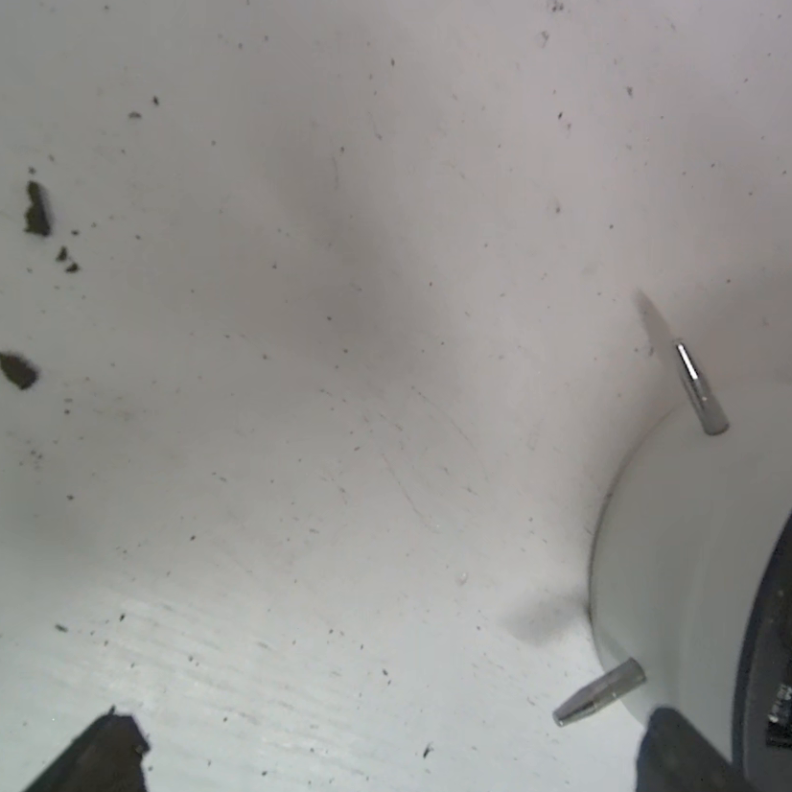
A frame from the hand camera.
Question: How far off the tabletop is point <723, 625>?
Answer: 0.044 m

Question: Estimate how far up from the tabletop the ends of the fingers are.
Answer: 0.052 m

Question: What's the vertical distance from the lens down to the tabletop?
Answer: 0.131 m

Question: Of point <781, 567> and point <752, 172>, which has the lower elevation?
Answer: Point <752, 172>

